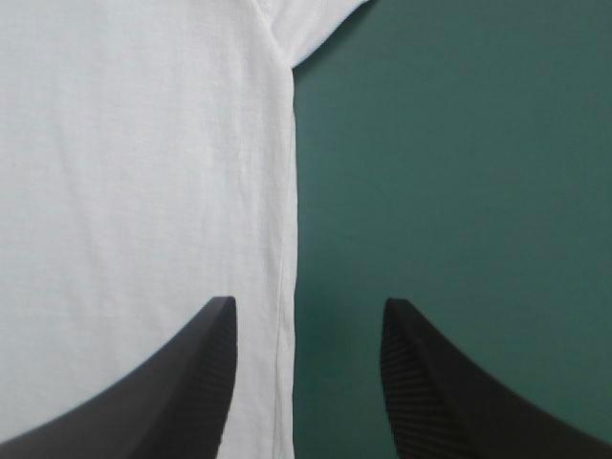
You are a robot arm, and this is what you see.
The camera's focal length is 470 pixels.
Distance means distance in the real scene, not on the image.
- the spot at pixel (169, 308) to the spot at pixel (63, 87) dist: 16.4cm.
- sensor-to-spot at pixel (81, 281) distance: 29.5cm.
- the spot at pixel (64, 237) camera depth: 30.1cm.
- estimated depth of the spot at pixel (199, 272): 29.9cm.
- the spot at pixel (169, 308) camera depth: 29.4cm.
